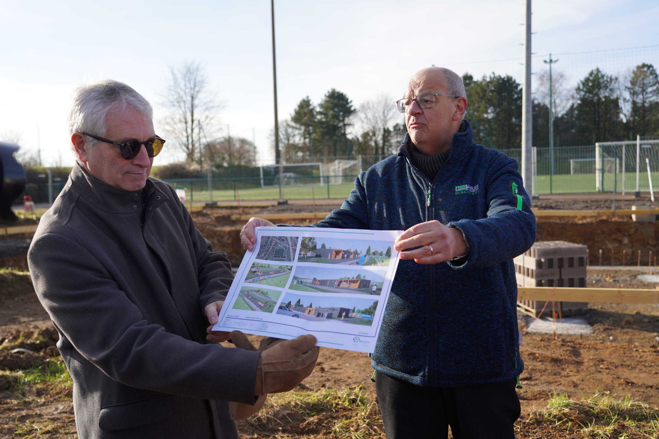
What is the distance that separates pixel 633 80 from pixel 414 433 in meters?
42.2

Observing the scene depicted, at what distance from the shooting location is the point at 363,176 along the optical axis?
2.64m

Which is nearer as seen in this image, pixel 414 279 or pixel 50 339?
pixel 414 279

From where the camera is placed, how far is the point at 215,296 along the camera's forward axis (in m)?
2.03

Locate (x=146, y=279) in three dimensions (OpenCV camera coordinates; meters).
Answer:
(-0.69, 0.23, 1.85)

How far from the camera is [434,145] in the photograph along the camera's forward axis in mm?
2426

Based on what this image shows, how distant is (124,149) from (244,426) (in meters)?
2.72

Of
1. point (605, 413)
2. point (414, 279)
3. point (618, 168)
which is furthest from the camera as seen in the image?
point (618, 168)

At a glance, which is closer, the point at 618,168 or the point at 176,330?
the point at 176,330

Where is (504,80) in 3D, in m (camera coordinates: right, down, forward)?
(10.30, -8.15, 28.73)

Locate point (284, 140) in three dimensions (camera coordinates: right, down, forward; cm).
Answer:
(-490, -857, 5303)

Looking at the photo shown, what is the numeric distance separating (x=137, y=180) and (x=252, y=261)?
1.84 feet

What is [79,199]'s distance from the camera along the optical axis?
1.80m

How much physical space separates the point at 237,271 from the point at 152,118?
71 centimetres

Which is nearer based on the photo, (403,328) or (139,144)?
(139,144)

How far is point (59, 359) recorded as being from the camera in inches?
219

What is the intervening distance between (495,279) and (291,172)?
3297 centimetres

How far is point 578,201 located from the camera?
1848cm

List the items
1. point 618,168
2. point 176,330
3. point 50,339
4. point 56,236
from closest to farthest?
point 56,236
point 176,330
point 50,339
point 618,168

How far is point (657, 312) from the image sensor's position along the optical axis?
293 inches

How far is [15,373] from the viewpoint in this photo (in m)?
5.10

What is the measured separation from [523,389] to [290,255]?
11.6ft

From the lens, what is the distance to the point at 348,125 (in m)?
56.6
